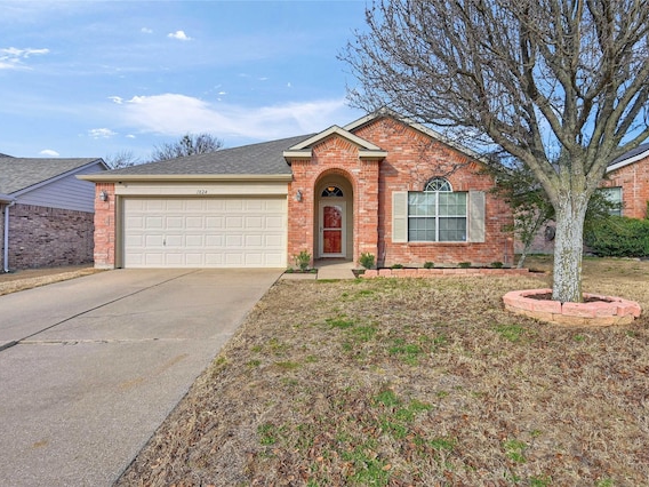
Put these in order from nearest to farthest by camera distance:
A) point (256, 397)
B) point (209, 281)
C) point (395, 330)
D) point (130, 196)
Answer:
point (256, 397), point (395, 330), point (209, 281), point (130, 196)

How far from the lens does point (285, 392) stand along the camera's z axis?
312 centimetres

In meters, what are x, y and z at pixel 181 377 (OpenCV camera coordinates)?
(-1.39, 1.30, 3.58)

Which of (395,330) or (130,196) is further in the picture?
(130,196)

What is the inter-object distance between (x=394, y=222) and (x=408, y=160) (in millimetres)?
2043

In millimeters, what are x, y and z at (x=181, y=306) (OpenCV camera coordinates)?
(-2545, 1128, 6565)

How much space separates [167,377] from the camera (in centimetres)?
359

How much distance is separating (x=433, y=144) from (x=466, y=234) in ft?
10.0

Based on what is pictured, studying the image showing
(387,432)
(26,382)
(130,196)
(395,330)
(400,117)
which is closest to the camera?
(387,432)

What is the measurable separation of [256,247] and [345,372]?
29.3 feet

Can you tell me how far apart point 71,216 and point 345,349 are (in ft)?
53.7

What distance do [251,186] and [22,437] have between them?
31.7ft

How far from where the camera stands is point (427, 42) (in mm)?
5022

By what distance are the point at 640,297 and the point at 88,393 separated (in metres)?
8.20

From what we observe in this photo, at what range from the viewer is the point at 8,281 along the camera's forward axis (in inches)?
407

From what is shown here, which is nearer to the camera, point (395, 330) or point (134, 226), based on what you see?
point (395, 330)

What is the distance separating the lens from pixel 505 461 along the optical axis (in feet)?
7.18

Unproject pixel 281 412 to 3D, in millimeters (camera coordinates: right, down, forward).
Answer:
(-326, 1296, 2816)

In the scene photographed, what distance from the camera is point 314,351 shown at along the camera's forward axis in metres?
4.07

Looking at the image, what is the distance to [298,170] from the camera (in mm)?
11297

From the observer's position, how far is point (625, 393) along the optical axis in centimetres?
297

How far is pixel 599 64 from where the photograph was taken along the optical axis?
15.1ft

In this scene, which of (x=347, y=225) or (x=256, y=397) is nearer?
(x=256, y=397)
